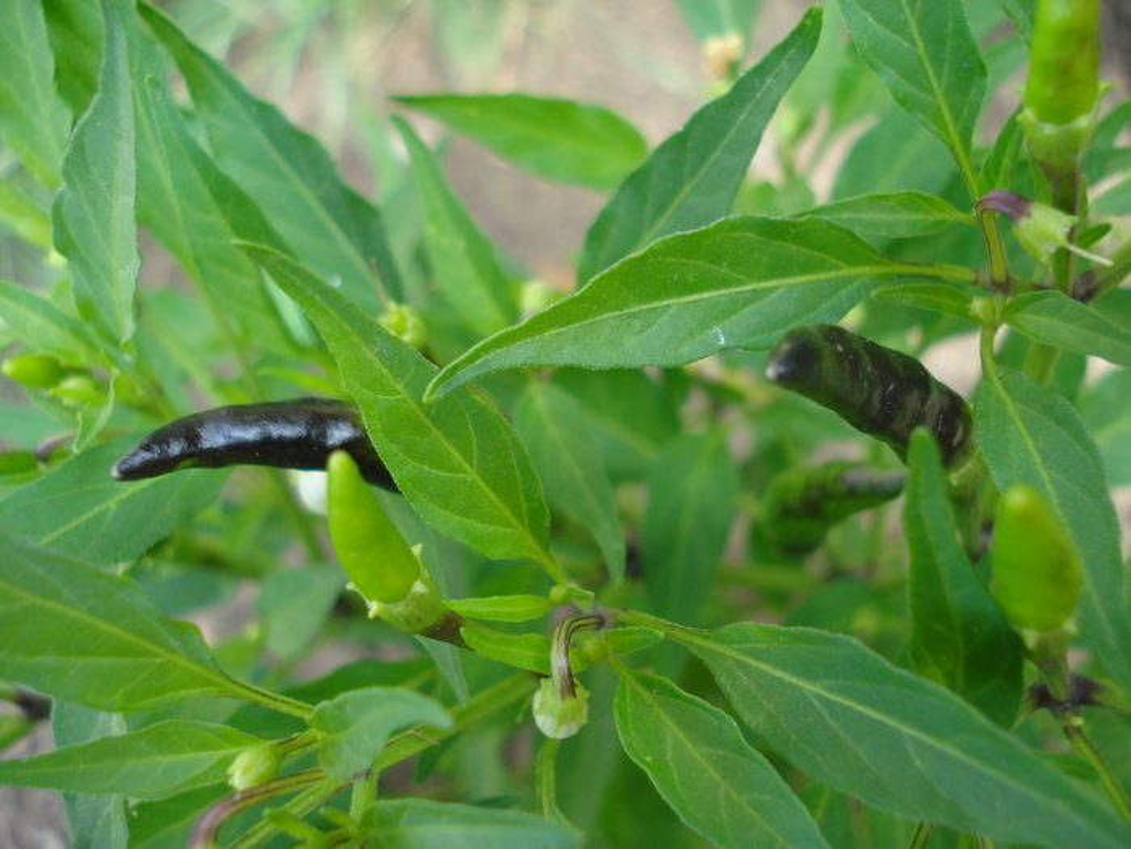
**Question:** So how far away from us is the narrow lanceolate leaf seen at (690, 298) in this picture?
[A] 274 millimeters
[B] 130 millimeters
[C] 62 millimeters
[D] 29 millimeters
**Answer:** [B] 130 millimeters

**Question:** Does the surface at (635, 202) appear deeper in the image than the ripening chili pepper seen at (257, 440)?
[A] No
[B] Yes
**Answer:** [B] Yes

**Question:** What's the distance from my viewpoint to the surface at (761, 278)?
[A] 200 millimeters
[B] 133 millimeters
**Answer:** [B] 133 millimeters

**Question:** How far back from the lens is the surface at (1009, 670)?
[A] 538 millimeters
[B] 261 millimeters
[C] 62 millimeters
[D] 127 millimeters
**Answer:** [D] 127 millimeters

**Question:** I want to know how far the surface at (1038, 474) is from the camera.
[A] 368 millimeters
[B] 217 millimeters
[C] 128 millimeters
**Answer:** [C] 128 millimeters

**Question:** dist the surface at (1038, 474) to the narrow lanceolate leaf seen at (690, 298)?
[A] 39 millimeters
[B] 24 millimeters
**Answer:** [A] 39 millimeters

